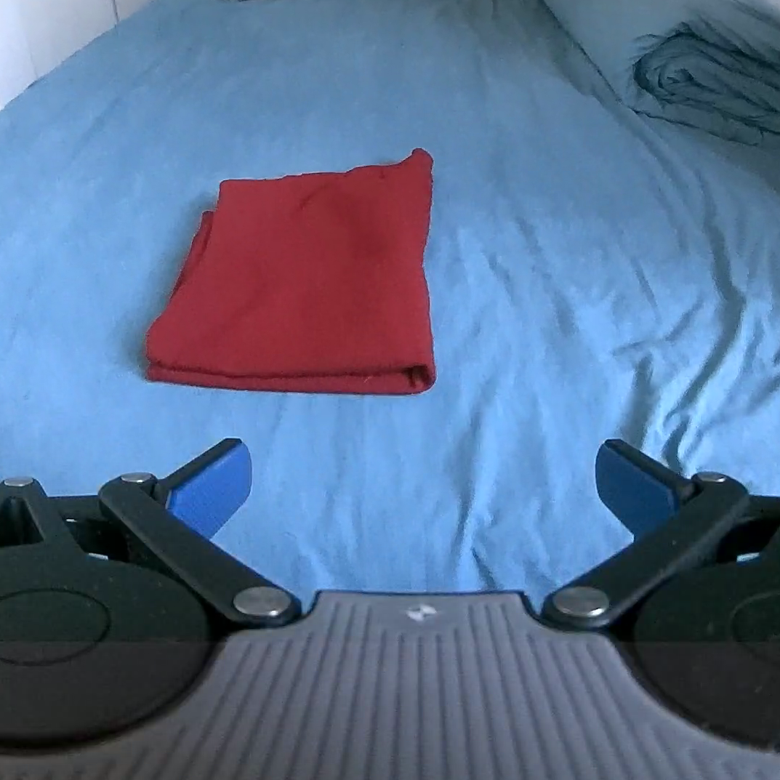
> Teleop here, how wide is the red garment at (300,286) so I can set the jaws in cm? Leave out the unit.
18.1
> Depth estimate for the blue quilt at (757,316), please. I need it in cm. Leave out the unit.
43.3
